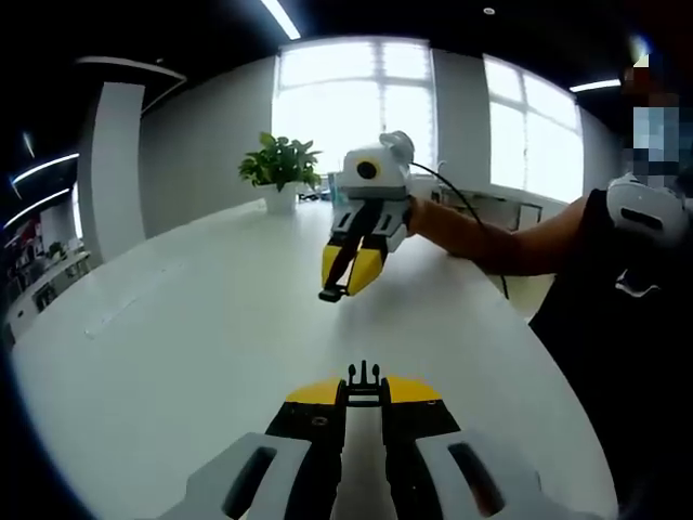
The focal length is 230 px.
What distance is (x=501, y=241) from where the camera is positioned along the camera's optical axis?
14.07 inches

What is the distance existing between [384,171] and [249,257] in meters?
0.312

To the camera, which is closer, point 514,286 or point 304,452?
point 304,452

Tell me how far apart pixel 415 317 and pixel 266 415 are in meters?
0.172

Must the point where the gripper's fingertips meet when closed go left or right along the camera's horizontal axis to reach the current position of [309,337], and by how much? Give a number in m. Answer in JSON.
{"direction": "left", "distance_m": 0.043}

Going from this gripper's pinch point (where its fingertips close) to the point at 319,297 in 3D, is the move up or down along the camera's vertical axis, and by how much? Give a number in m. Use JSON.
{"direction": "up", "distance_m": 0.029}

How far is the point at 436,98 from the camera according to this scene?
5.682ft

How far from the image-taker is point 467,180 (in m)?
2.053

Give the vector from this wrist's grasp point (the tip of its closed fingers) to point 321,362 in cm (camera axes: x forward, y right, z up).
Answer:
(5.6, -2.8, -2.3)

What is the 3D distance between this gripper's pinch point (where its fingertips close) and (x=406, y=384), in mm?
39

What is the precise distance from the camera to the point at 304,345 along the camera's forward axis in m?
0.200

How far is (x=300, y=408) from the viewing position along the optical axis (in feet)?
0.253

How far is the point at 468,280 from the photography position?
0.316m

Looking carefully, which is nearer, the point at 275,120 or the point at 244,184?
the point at 275,120

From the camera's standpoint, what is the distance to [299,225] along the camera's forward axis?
66.3 centimetres

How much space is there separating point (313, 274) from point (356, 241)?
103mm

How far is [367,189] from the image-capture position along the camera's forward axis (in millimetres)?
262

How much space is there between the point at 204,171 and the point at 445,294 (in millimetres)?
2911

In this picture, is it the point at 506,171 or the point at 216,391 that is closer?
the point at 216,391

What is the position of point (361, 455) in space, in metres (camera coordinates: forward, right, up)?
(0.105, 0.002, -0.107)

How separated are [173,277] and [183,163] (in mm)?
2843

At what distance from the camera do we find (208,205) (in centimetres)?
224.6

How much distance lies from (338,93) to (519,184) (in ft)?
7.296

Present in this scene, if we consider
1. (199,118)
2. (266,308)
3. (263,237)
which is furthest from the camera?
(199,118)

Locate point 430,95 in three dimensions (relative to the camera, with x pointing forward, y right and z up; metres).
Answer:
(1.787, 0.767, 1.876)

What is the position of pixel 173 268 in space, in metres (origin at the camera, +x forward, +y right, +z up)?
(0.378, -0.395, 0.013)

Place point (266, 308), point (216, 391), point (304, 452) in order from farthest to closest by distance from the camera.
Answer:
point (266, 308) > point (216, 391) > point (304, 452)
